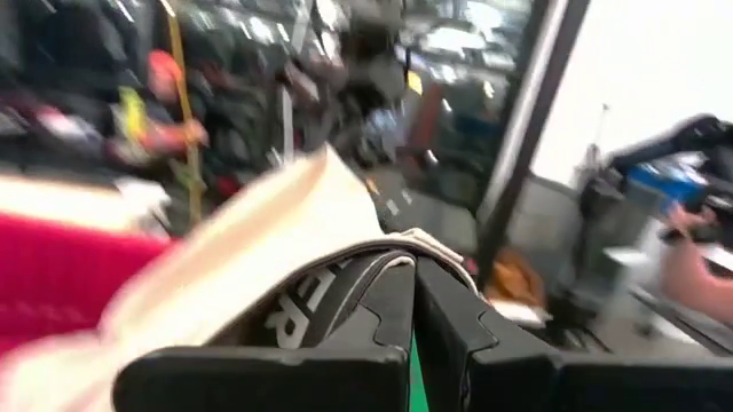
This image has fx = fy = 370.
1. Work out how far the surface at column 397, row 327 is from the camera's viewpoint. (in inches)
2.5 in
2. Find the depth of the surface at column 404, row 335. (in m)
0.062 m
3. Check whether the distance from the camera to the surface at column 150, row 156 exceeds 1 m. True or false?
true
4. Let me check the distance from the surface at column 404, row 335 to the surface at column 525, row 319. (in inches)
40.5 in
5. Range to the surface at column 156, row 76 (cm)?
249.0 cm
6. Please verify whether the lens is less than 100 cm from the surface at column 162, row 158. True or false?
false
